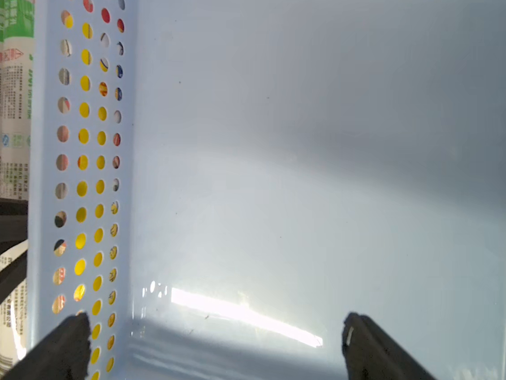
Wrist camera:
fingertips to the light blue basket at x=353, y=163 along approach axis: 4.0 inches.
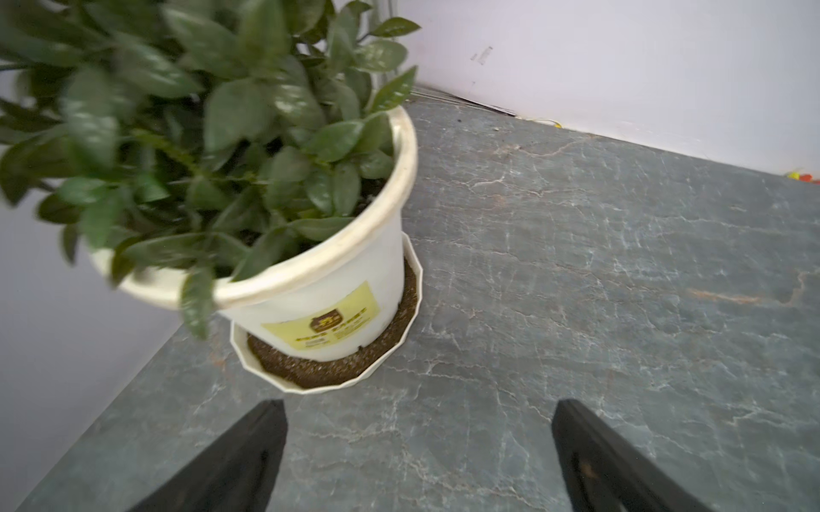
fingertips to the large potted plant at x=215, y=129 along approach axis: 1.2 inches.
